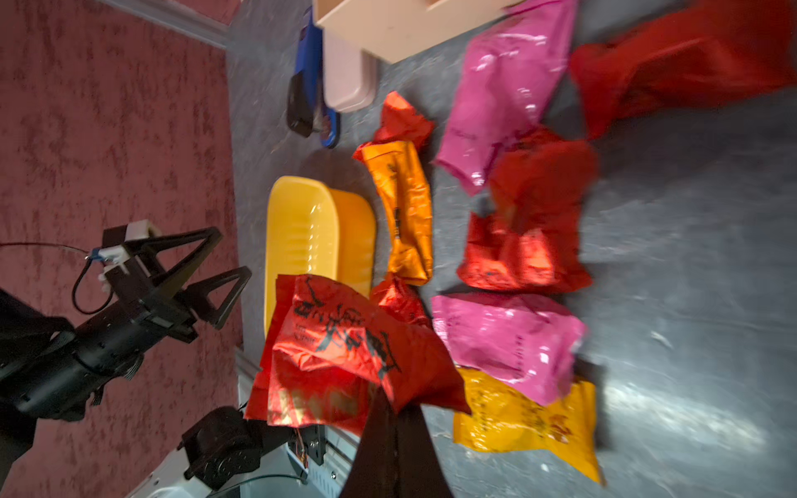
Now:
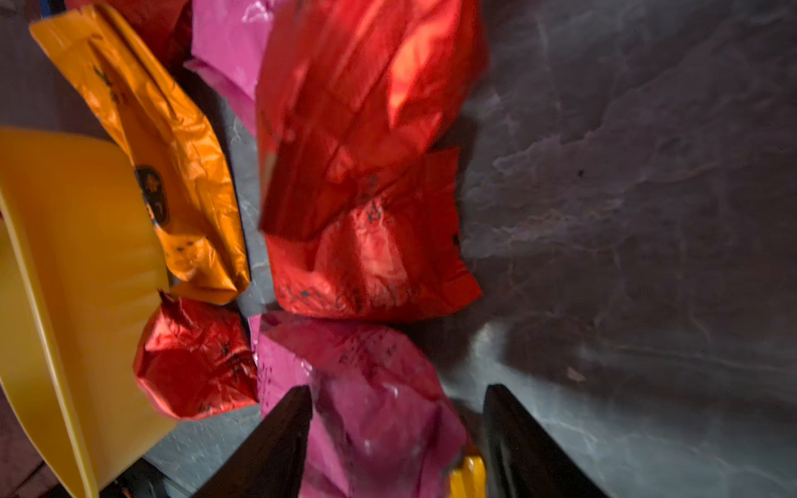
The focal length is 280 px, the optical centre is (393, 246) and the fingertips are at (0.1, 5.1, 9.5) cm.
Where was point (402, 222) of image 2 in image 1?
[550, 240]
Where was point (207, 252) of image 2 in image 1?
[413, 256]
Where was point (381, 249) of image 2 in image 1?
[536, 253]
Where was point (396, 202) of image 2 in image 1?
[546, 230]
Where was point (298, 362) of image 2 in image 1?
[485, 307]
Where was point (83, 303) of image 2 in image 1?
[346, 277]
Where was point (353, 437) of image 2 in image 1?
[523, 333]
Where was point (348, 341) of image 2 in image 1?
[514, 297]
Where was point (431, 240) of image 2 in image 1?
[563, 251]
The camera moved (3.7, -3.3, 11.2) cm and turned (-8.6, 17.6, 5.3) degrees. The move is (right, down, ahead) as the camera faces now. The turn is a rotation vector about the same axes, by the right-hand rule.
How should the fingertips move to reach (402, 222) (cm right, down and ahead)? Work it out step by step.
Match in image 1: (550, 240)
Lens distortion: small
With the camera's turn undone = (550, 240) rotated by (8.6, -17.6, -5.3) degrees = (450, 191)
Disparity in x = 450 − 402 = 48 px
Pixels from centre = 450 − 393 = 57 px
Depth = (focal length × move right − pixels from centre × move ahead) / disparity = (280 × 3.7 − 57 × 11.2) / 48 = (1036 − 638.4) / 48 = 397.6 / 48 = 8.3 cm
Right of the camera = (x − centre x) × depth / focal length = (402 − 393) × 8.3 / 280 = 0.3 cm
Down from the camera = (y − centre y) × depth / focal length = (222 − 246) × 8.3 / 280 = -0.7 cm
Offset = (right, down, depth) − fingertips = (0.3, -0.7, 8.3) − (0.1, 5.1, 9.5) = (0.2, -5.8, -1.2) cm
Is that point where the fingertips would close? no
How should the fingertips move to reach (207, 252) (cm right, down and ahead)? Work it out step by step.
Match in image 1: (413, 256)
Lens distortion: small
With the camera's turn undone = (413, 256) rotated by (8.6, -17.6, -5.3) degrees = (324, 215)
Disparity in x = 324 − 207 = 117 px
Pixels from centre = 324 − 393 = -69 px
Depth = (focal length × move right − pixels from centre × move ahead) / disparity = (280 × 3.7 − (-69) × 11.2) / 117 = (1036 − (-772.8)) / 117 = 1808.8 / 117 = 15.5 cm
Right of the camera = (x − centre x) × depth / focal length = (207 − 393) × 15.5 / 280 = -10.3 cm
Down from the camera = (y − centre y) × depth / focal length = (252 − 246) × 15.5 / 280 = 0.3 cm
Offset = (right, down, depth) − fingertips = (-10.3, 0.3, 15.5) − (0.1, 5.1, 9.5) = (-10.4, -4.8, 6.0) cm
Is that point where the fingertips would close? no
